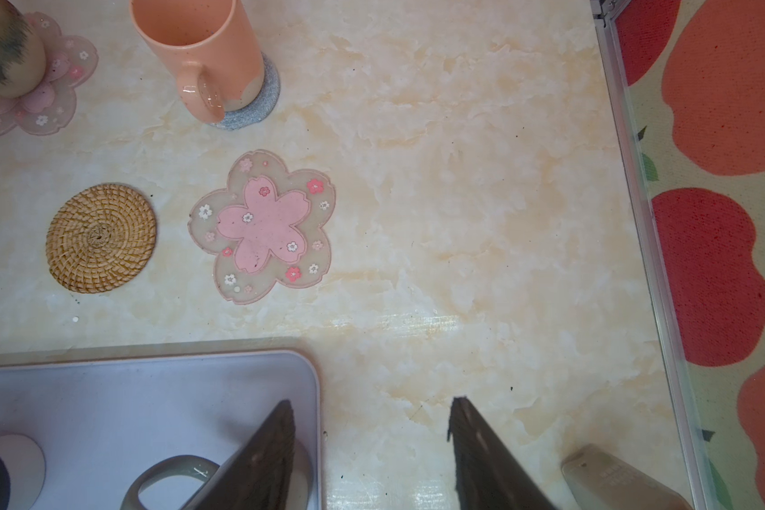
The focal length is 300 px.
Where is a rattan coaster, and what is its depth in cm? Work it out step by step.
Location: (100, 240)
Edges: (45, 250), (156, 226)
Size in the image = sqrt((156 - 45)^2 + (250 - 226)^2) = 114 px
Real size ≈ 11.0 cm
Distance = focal length * real size / size in the image = 300 * 11.0 / 114 = 28.9 cm
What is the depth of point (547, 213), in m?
0.330
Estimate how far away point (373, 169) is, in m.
0.335
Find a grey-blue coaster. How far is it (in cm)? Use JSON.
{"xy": [256, 111], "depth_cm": 34.1}
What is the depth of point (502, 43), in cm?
37.2
